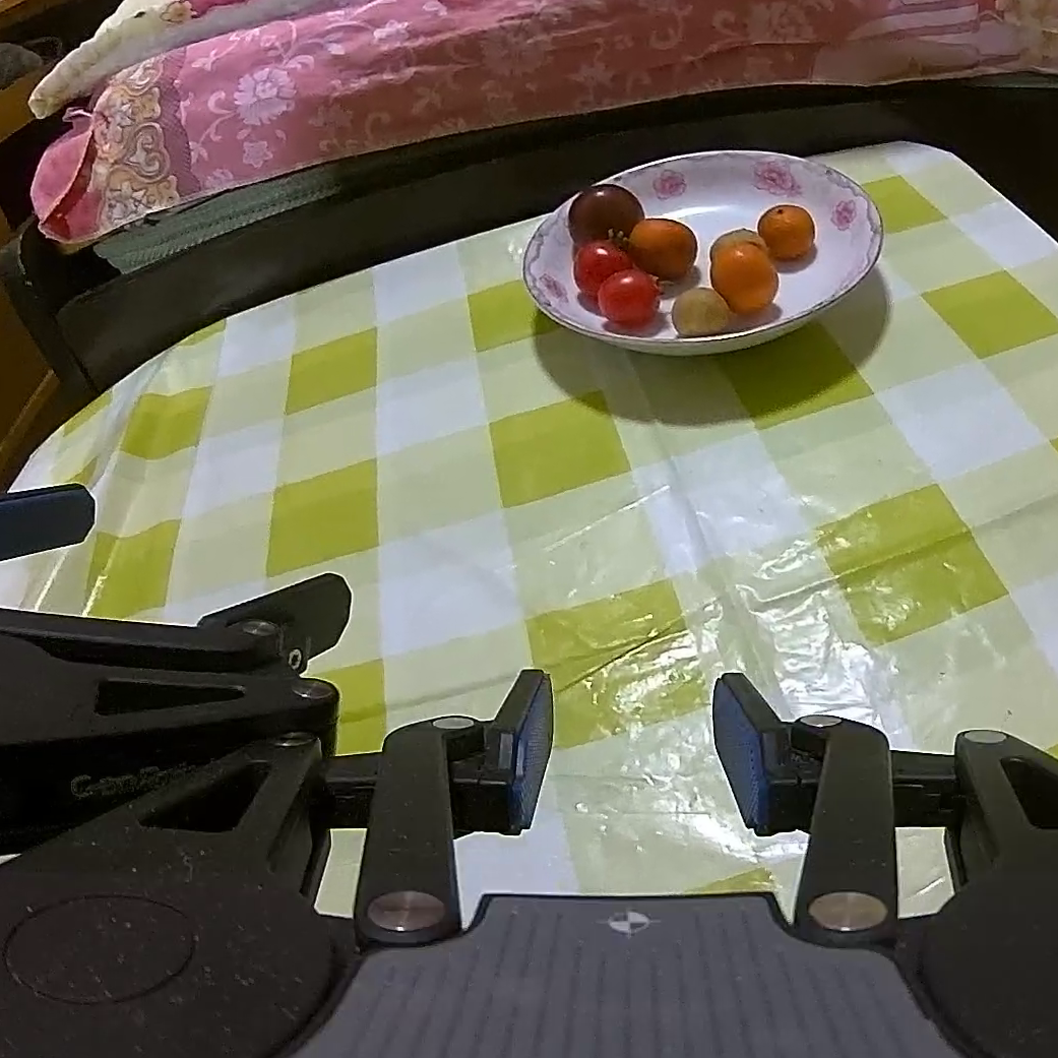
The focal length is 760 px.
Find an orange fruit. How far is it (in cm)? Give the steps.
Location: (659, 242)
Edges: (631, 231), (693, 262)
Size in the image = sqrt((693 - 631)**2 + (262 - 231)**2) = 69 px
Real size ~ 3.6 cm
Depth = focal length * real size / size in the image = 760 * 3.6 / 69 = 39.7 cm
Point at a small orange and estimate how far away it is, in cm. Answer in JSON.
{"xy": [743, 274], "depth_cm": 33.9}
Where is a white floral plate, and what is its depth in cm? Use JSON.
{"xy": [709, 191], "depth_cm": 42.5}
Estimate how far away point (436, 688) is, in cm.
26.2
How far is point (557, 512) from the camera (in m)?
0.310
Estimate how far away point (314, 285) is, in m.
0.470
